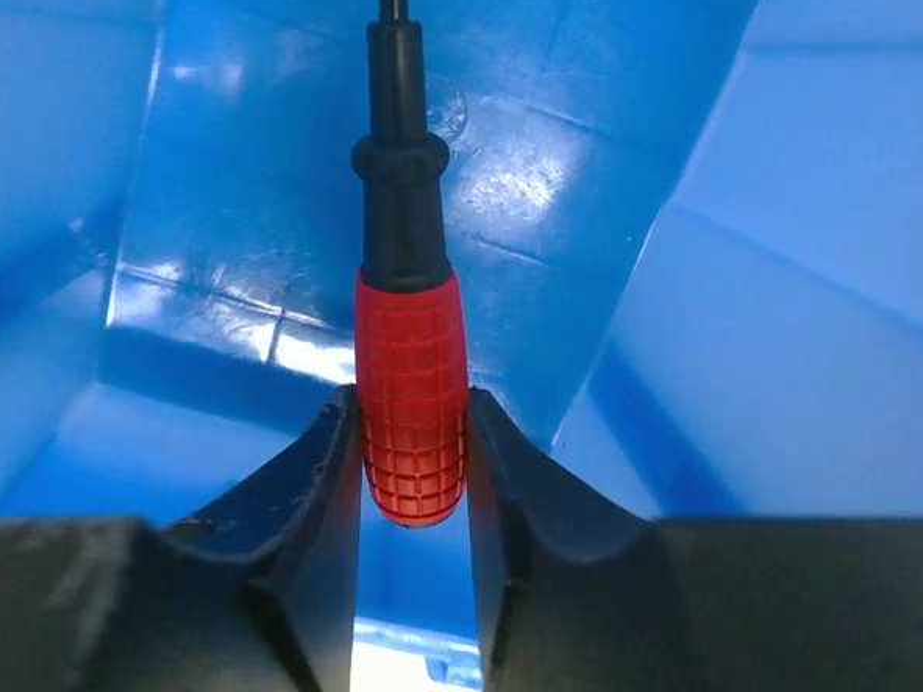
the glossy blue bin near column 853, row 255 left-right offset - Right: 7.2 centimeters.
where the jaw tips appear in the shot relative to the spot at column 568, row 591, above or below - Above.
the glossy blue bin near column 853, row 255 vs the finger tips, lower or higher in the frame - Higher.
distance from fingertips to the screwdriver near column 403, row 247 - 4.3 centimeters.
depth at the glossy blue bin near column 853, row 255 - 11.1 centimeters.
